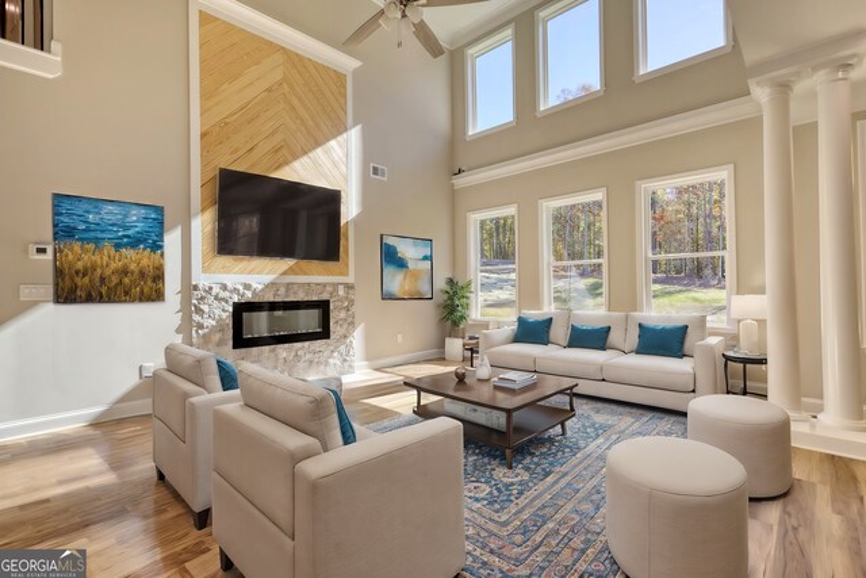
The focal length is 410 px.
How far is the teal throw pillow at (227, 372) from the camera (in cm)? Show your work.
Endpoints: (218, 356), (225, 391)
True size ≈ 21.1 cm
Apparent size = √((225 − 218)² + (391 − 356)²) = 36 px
Distance from the camera = focal length × true size ÷ apparent size = 410 × 21.1 ÷ 36 = 240.3 cm
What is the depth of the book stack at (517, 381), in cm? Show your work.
Endpoints: (492, 379), (536, 381)
True size ≈ 35.9 cm
Apparent size = √((536 − 492)² + (381 − 379)²) = 44 px
Distance from the camera = focal length × true size ÷ apparent size = 410 × 35.9 ÷ 44 = 334.5 cm
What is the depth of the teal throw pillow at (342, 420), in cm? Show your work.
Endpoints: (334, 389), (351, 444)
True size ≈ 23.0 cm
Apparent size = √((351 − 334)² + (444 − 389)²) = 58 px
Distance from the camera = focal length × true size ÷ apparent size = 410 × 23.0 ÷ 58 = 162.6 cm
